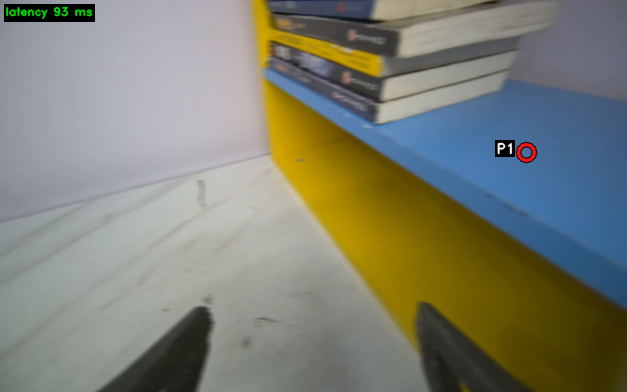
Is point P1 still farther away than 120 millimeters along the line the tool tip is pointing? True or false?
false

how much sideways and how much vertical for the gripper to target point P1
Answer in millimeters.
Shift it 120 millimeters right and 50 millimeters up.

